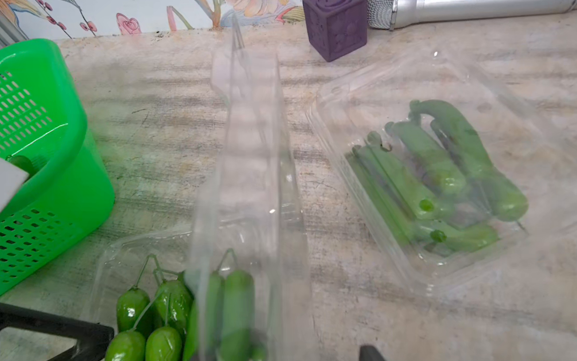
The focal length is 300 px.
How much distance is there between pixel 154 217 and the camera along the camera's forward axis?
1.002 ft

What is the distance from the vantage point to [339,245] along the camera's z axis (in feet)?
0.818

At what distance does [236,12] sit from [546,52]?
15.36 inches

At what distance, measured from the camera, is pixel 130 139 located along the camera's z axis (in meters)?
0.385

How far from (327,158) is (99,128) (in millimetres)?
321

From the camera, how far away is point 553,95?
0.961 ft

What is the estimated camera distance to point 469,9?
1.162 feet

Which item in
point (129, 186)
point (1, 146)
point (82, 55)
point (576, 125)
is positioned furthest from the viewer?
point (82, 55)

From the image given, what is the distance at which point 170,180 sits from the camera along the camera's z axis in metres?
0.331

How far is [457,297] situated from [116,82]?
0.521 meters

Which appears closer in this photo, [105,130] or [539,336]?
[539,336]

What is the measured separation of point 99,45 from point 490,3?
2.008 feet

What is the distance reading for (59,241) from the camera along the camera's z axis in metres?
0.285

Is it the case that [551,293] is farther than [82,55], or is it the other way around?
[82,55]

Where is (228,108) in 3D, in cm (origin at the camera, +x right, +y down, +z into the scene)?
(-7.5, -8.3, 37.5)

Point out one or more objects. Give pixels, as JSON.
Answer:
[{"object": "lid", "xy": [251, 151]}]

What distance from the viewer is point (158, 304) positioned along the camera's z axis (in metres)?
0.201

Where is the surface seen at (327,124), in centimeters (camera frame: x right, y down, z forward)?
(4.2, -5.6, 33.2)
